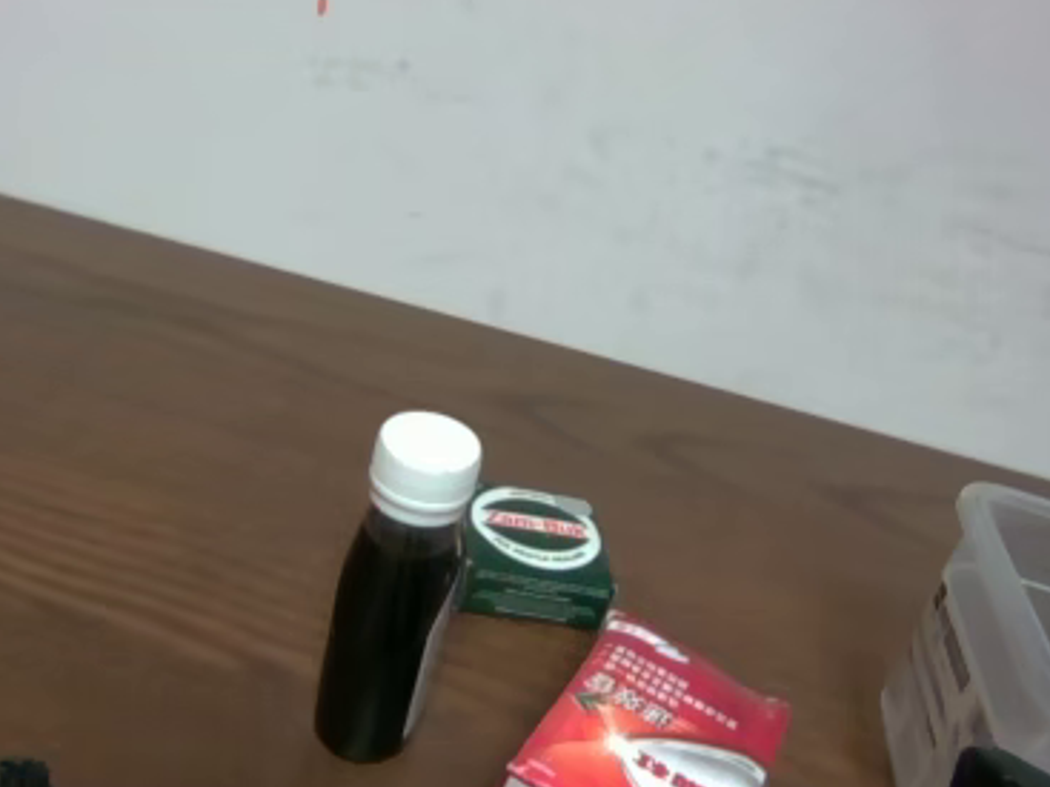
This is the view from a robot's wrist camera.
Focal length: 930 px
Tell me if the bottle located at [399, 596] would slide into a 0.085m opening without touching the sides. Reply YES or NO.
YES
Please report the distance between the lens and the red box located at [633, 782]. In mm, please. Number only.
274
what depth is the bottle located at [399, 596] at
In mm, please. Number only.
266
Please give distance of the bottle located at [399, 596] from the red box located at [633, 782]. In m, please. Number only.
0.089
